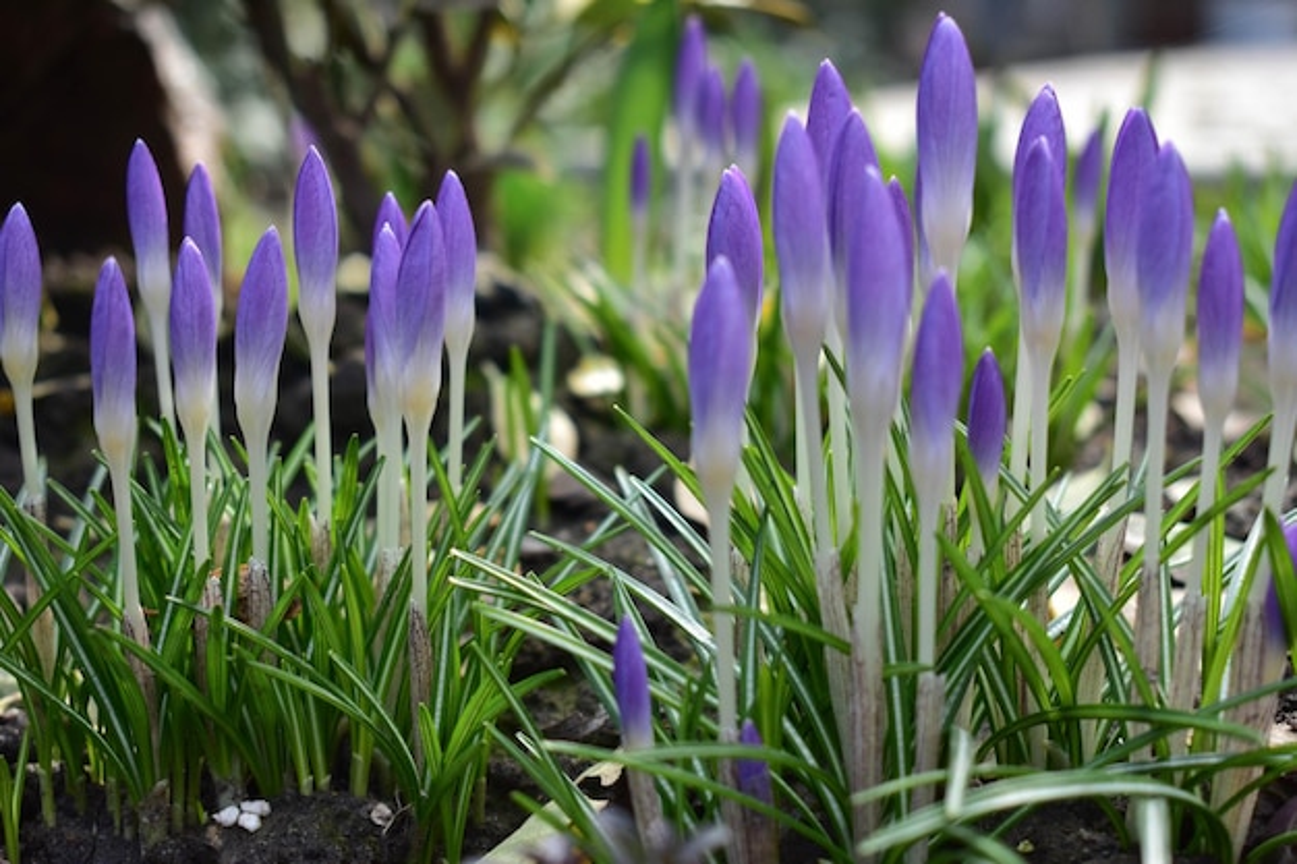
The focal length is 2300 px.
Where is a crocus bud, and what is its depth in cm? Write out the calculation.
Pixel: (945, 144)
Opposite edges: (945, 270), (947, 15)
Span in the image = √((947 - 945)² + (270 - 15)²) = 255 px
Physical span ≈ 4.9 cm
Distance from the camera = focal length × physical span / span in the image = 2300 × 4.9 / 255 = 44.2 cm
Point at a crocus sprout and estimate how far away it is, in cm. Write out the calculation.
Pixel: (1161, 363)
Opposite edges: (1148, 674), (1169, 144)
Span in the image = √((1169 - 1148)² + (674 - 144)²) = 530 px
Physical span ≈ 9.4 cm
Distance from the camera = focal length × physical span / span in the image = 2300 × 9.4 / 530 = 40.8 cm
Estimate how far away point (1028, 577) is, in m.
0.440
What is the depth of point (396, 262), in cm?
45.3
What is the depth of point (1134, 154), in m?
0.429
